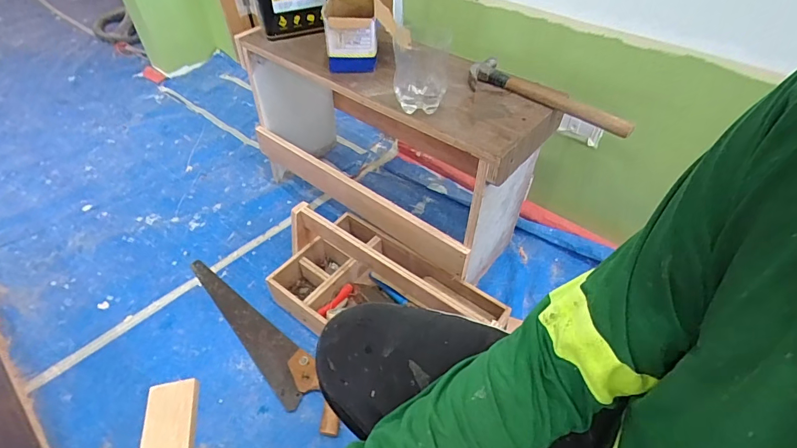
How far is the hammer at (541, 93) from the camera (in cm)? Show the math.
Edge pixels: (469, 73), (634, 126)
Real size across the view ≈ 31.2 cm
Apparent size = √((634 - 469)² + (126 - 73)²) = 173 px
Focal length ≈ 420 px
Distance = focal length · real size / apparent size = 420 · 31.2 / 173 = 75.7 cm
